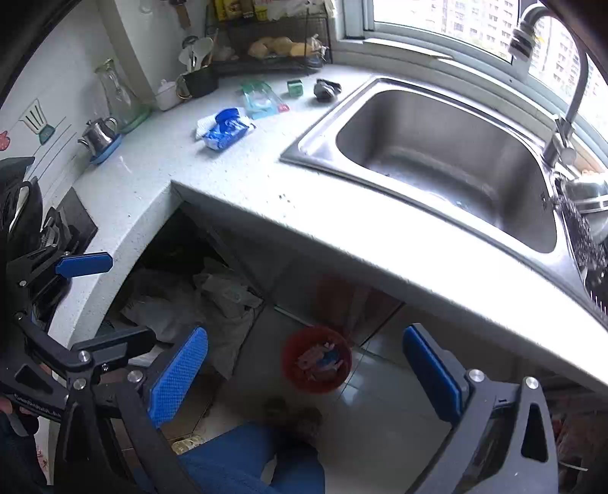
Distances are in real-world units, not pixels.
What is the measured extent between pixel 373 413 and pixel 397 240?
2.836 feet

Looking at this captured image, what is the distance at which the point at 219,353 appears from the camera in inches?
30.78

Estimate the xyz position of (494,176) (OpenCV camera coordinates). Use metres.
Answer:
(0.487, -0.213, 0.413)

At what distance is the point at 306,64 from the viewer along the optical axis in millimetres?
421

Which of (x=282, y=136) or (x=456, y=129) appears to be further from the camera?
(x=456, y=129)

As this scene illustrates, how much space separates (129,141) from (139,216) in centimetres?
42.0

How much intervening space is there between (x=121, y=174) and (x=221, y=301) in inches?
20.56

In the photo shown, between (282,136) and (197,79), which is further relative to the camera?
(197,79)

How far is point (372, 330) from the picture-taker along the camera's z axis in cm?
55.5

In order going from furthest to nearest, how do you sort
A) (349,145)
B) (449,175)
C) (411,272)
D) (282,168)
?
1. (449,175)
2. (349,145)
3. (282,168)
4. (411,272)

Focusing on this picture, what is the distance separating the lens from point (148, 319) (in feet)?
1.602

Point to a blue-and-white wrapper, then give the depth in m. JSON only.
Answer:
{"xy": [225, 130], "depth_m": 0.312}

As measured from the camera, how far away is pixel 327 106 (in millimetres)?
347

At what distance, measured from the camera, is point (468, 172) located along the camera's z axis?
46.4cm

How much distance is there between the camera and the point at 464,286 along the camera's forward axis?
17.3 centimetres

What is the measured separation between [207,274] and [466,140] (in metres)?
0.824

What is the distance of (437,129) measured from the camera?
0.428m

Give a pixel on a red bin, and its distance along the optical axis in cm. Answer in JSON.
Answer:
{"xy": [315, 360], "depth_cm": 79.2}

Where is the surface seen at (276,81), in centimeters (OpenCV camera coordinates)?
(-7.2, -45.3, 45.5)
